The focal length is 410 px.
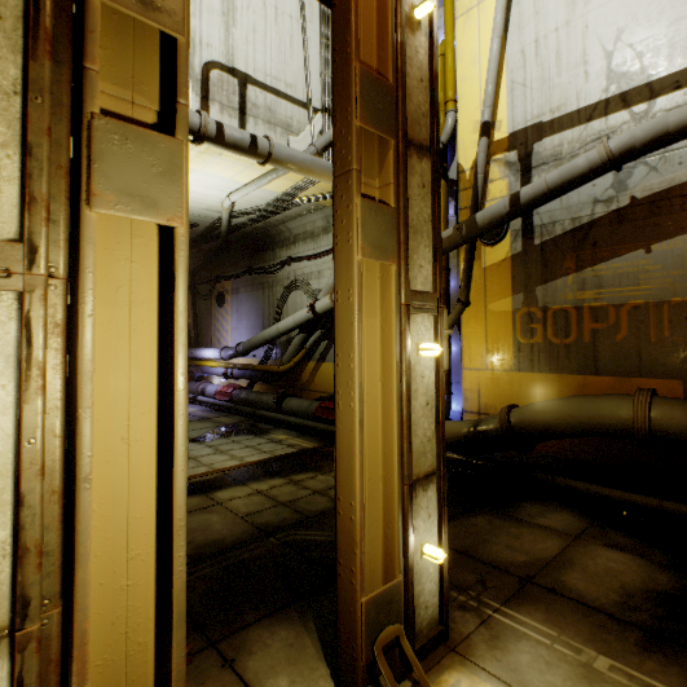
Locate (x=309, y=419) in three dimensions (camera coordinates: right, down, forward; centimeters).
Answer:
(-103, 233, 1303)

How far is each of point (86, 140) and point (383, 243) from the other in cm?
204

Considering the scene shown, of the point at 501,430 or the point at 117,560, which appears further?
the point at 501,430

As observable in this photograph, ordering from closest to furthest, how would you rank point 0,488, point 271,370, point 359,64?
point 0,488, point 359,64, point 271,370

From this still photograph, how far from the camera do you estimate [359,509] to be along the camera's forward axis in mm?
3094

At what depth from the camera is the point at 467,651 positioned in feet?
12.2

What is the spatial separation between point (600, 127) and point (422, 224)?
22.5ft

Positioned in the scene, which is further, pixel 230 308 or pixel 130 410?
pixel 230 308

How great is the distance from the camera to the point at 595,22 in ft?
26.1

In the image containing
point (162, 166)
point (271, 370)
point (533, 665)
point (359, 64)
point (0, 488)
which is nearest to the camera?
point (0, 488)

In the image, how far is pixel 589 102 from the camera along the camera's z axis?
26.5 ft

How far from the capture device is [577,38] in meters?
8.19

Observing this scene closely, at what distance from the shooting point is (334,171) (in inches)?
127

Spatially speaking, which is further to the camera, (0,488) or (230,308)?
(230,308)

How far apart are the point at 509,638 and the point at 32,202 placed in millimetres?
4811

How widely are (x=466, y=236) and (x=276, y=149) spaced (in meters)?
4.53

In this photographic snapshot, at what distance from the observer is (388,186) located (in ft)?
11.1

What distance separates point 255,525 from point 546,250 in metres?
7.79

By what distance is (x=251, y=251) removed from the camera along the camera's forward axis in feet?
59.3

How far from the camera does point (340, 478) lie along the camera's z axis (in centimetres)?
322

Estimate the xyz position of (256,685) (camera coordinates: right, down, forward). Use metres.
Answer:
(-0.68, 2.67, 3.41)

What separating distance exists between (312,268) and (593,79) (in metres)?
9.55

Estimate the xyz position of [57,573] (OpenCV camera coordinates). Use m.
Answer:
(-1.29, 1.04, 1.95)
